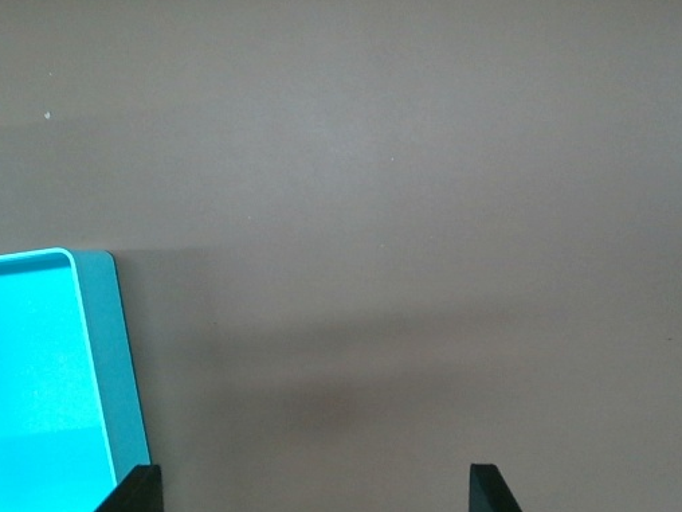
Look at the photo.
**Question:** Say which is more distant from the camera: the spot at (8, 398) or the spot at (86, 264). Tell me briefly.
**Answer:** The spot at (8, 398) is more distant.

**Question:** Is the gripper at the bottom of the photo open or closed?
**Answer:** It is open.

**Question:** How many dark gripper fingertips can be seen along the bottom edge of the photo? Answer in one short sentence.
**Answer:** There are two dark fingertips.

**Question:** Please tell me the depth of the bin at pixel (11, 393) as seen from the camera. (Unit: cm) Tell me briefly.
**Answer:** Approximately 58.0 cm.

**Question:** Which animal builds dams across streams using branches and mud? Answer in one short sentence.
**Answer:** Beavers build dams from branches and mud.

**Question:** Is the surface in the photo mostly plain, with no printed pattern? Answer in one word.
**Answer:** Yes

